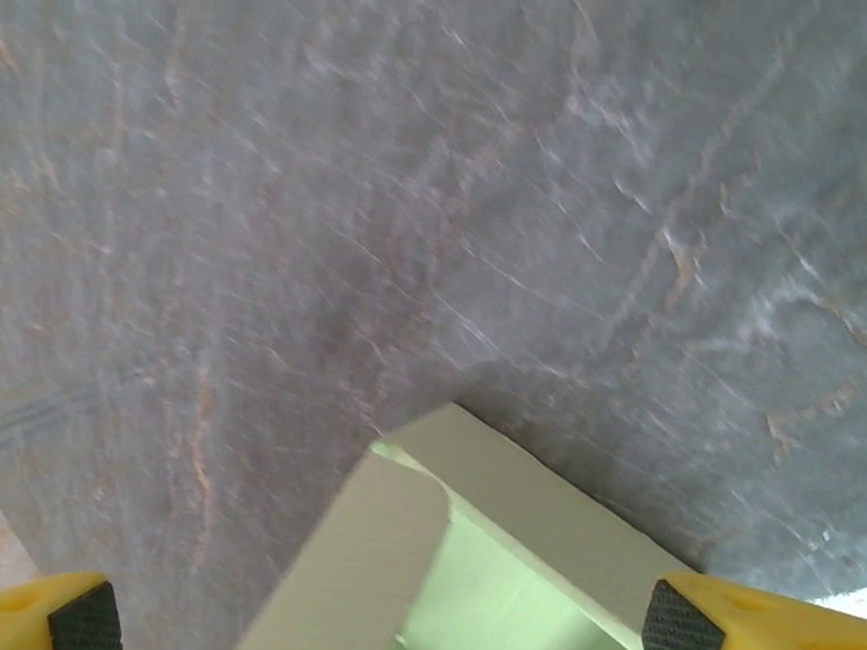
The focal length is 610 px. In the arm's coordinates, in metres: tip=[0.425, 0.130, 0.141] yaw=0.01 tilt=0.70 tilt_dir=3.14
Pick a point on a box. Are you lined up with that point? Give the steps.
Box: at (481, 624)
Spot straight below the gripper: (648, 352)
Error right in the image ≈ -0.042 m
Error up in the image ≈ -0.138 m
Image right, in the arm's axes = (cos(yaw), sin(yaw)) = (cos(0.01), sin(0.01)) = (1.000, 0.010)
Image up, in the arm's axes = (-sin(yaw), cos(yaw)) = (-0.010, 1.000)
Move = error right * image right + error up * image up = -0.042 * (1.000, 0.010) + (-0.138) * (-0.010, 1.000) = (-0.041, -0.138) m
New position = tip + move = (0.425, 0.130) + (-0.041, -0.138) = (0.384, -0.008) m
Distance to move = sqrt((-0.041)^2 + (-0.138)^2) = 0.144 m
Lined up (within 0.02 m)? 0.144 >= 0.02, so no
